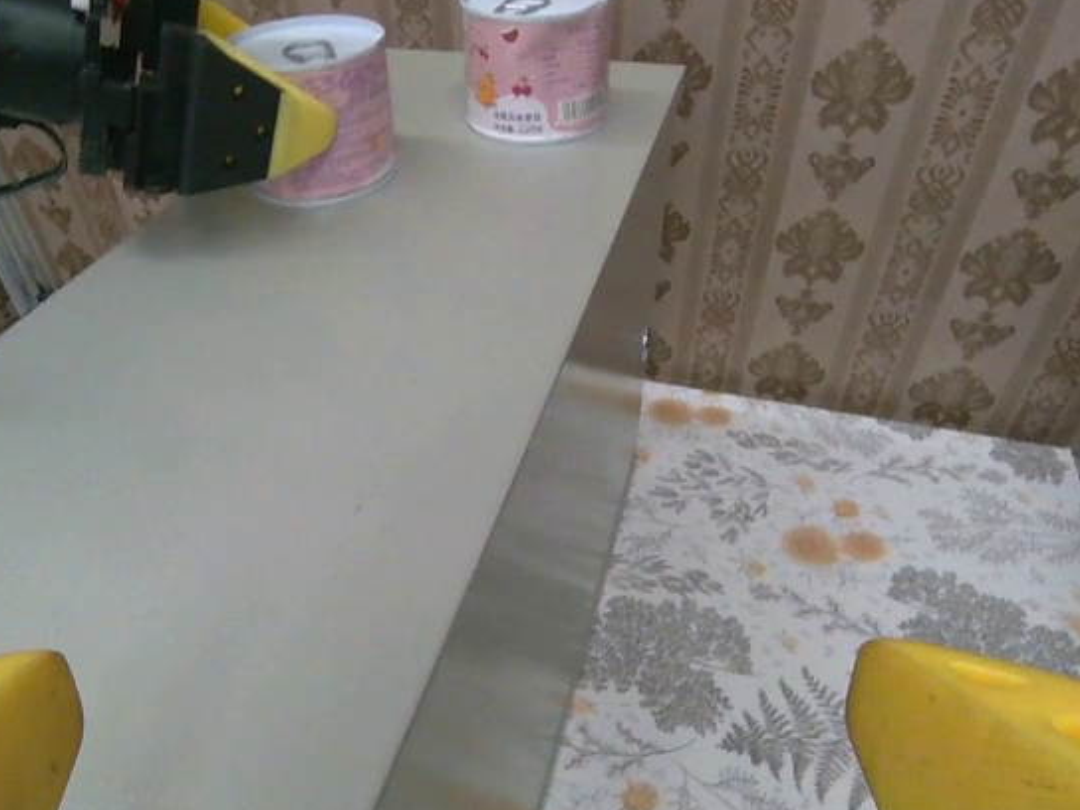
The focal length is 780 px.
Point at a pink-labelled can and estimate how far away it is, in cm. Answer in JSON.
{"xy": [539, 26], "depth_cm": 35.2}
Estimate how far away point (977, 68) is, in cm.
53.5
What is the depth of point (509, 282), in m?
0.297
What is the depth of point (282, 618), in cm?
19.0
